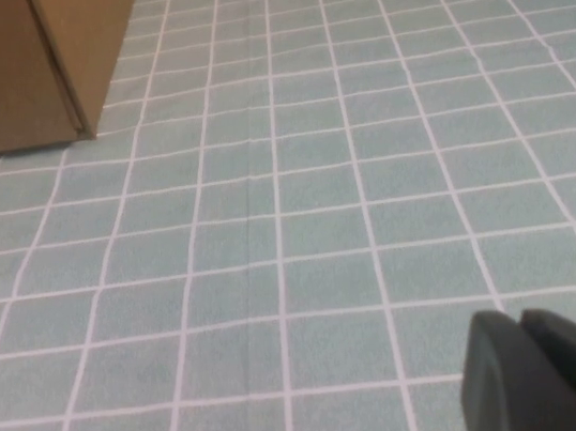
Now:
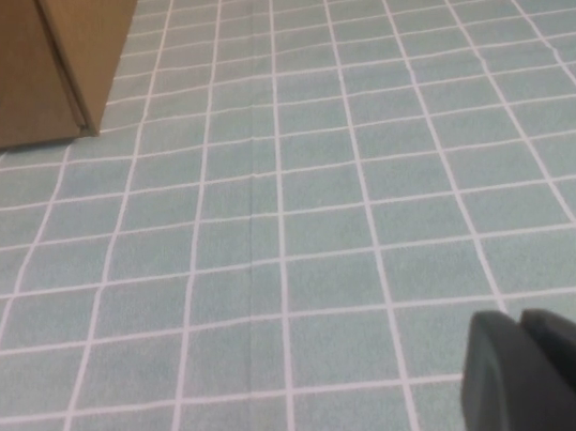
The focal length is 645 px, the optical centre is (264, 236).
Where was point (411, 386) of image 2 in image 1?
[409, 387]
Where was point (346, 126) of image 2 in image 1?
[342, 127]
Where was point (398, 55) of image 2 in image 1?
[394, 55]
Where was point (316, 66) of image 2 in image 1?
[312, 67]
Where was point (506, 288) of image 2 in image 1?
[504, 287]
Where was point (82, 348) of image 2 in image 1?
[80, 351]
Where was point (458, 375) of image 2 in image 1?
[457, 376]
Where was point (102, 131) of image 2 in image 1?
[99, 134]
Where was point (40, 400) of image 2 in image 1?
[38, 404]
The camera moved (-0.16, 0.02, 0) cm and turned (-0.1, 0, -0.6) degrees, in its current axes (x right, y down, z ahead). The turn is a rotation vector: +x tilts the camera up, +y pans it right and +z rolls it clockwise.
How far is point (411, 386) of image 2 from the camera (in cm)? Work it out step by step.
Same point in image 1: (409, 387)
Lens distortion: small
With the camera's turn undone = (409, 387) rotated by (0.1, 0, 0.6) degrees = (407, 387)
Disparity in x = 407 - 411 = -4 px, too small to triangulate
Depth: about 26.2 cm
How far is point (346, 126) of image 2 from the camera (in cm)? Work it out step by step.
Same point in image 1: (342, 127)
Lens distortion: small
With the camera's turn undone = (342, 127) rotated by (0.1, 0, 0.6) degrees = (343, 127)
Disparity in x = 343 - 346 = -3 px, too small to triangulate
Depth: about 41.9 cm
